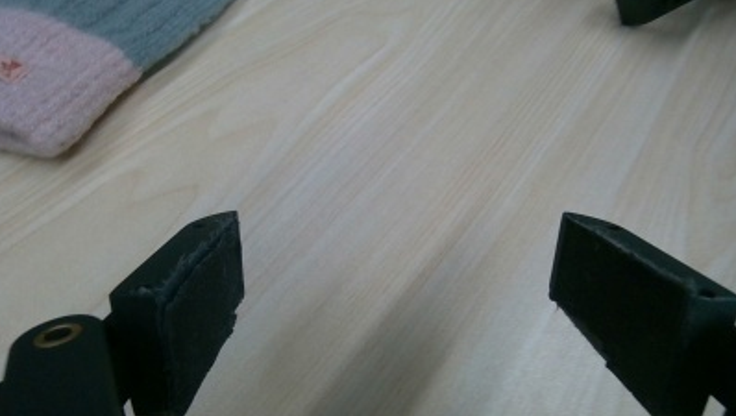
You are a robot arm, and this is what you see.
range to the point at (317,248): 0.144 m
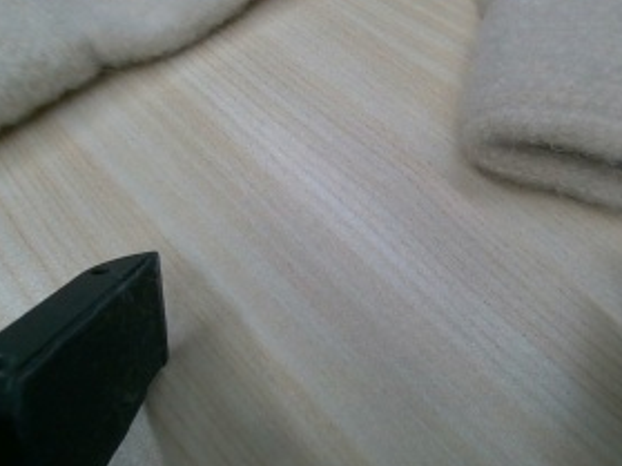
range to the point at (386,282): 0.103 m
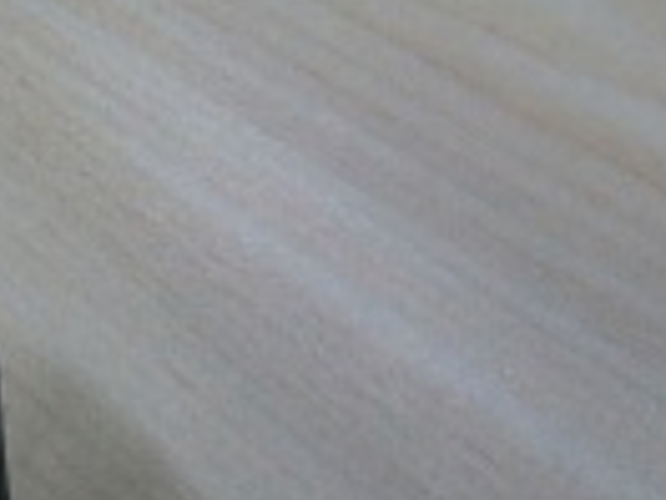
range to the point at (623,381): 0.106 m
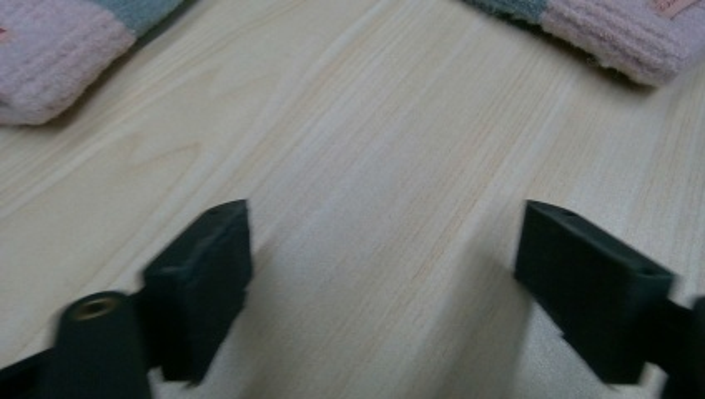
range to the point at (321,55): 0.146 m
